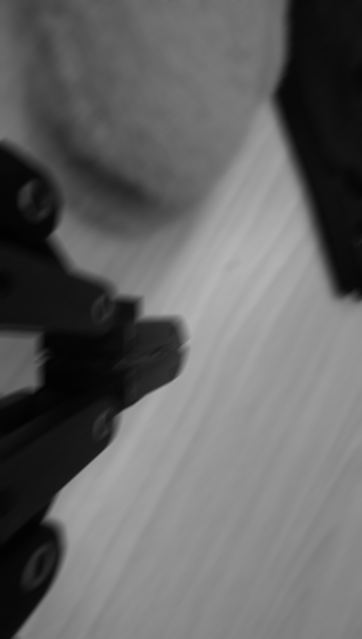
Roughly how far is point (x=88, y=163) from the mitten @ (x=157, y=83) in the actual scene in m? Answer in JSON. {"estimate_m": 0.041}
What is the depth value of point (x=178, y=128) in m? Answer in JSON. {"estimate_m": 0.103}
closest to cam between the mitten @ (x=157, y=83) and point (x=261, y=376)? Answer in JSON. {"estimate": "mitten @ (x=157, y=83)"}
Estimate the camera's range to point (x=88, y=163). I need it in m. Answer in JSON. {"estimate_m": 0.124}
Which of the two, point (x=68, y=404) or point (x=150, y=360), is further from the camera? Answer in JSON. {"estimate": "point (x=150, y=360)"}
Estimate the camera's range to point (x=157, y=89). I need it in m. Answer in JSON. {"estimate_m": 0.098}
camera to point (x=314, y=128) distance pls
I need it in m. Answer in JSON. {"estimate_m": 0.179}
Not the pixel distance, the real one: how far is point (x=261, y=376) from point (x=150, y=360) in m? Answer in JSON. {"estimate_m": 0.094}
